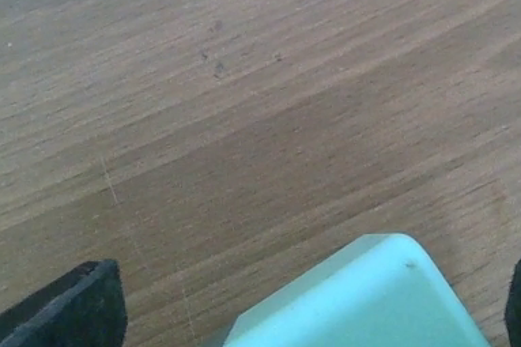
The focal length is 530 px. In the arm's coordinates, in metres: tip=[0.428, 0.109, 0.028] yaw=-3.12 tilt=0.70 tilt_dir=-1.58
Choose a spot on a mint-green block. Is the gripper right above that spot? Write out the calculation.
Mint-green block: at (354, 346)
Spot straight below the gripper: (317, 292)
Error right in the image ≈ 0.004 m
Error up in the image ≈ -0.005 m
Image right, in the arm's axes = (cos(yaw), sin(yaw)) = (cos(-3.12), sin(-3.12)) = (-1.000, -0.022)
Image up, in the arm's axes = (-sin(yaw), cos(yaw)) = (0.022, -1.000)
Move = error right * image right + error up * image up = 0.004 * (-1.000, -0.022) + (-0.005) * (0.022, -1.000) = (-0.004, 0.005) m
Goal = tip + move = (0.428, 0.109) + (-0.004, 0.005) = (0.424, 0.114) m
Length of the move = sqrt((-0.004)^2 + 0.005^2) = 0.006 m
Lined up (within 0.02 m)? 0.006 < 0.02, so yes
